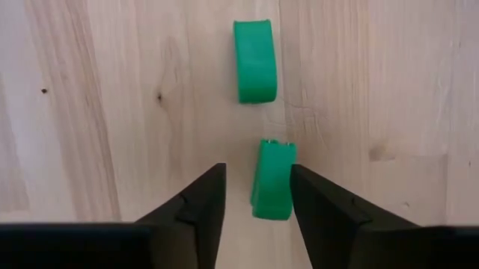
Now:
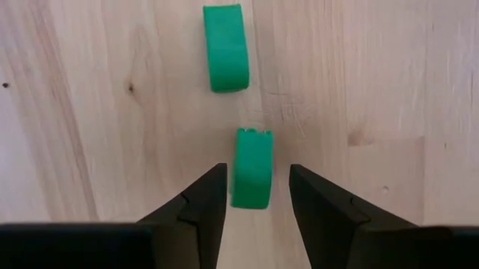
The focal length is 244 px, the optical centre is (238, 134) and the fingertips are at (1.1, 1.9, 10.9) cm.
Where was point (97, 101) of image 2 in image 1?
[127, 108]
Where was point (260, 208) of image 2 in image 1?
[282, 219]
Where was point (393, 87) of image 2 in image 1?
[417, 104]
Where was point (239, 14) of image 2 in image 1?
[268, 30]
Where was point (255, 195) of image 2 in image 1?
[276, 206]
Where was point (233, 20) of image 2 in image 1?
[262, 35]
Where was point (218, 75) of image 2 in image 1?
[246, 88]
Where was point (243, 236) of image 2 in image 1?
[261, 246]
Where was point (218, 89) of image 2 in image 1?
[245, 101]
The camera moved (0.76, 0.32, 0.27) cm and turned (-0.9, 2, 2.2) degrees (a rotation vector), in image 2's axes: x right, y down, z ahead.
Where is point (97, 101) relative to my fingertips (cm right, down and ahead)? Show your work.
Match in image 1: (127, 108)
Lens distortion: small
Without the rotation = (127, 108) rotated by (0.9, -2, -2.2) degrees = (115, 108)
Shift in x = 115 - 97 = 18 px
Pixels from centre = 115 - 238 = -123 px
Depth = (focal length × move right - pixels from centre × move ahead) / shift = (244 × 0.76 - (-123) × 0.27) / 18 = (185.44 - (-33.21)) / 18 = 218.65 / 18 = 12.1 cm
Right of the camera = (x - centre x) × depth / focal length = (97 - 238) × 12.1 / 244 = -7.0 cm
Down from the camera = (y - centre y) × depth / focal length = (101 - 134) × 12.1 / 244 = -1.6 cm
Offset = (right, down, depth) - fingertips = (-7.0, -1.6, 12.1) - (1.1, 1.9, 10.9) = (-8.1, -3.5, 1.2) cm
Between the fingers? no
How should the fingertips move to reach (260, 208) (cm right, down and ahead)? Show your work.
Match in image 1: (282, 219)
Lens distortion: small
Without the rotation = (282, 219) rotated by (0.9, -2, -2.2) degrees = (276, 213)
Shift in x = 276 - 260 = 16 px
Pixels from centre = 276 - 238 = 38 px
Depth = (focal length × move right - pixels from centre × move ahead) / shift = (244 × 0.76 - 38 × 0.27) / 16 = (185.44 - 10.26) / 16 = 175.18 / 16 = 10.9 cm
Right of the camera = (x - centre x) × depth / focal length = (260 - 238) × 10.9 / 244 = 1.0 cm
Down from the camera = (y - centre y) × depth / focal length = (208 - 134) × 10.9 / 244 = 3.3 cm
Offset = (right, down, depth) - fingertips = (1.0, 3.3, 10.9) - (1.1, 1.9, 10.9) = (-0.1, 1.4, 0.0) cm
Between the fingers? maybe
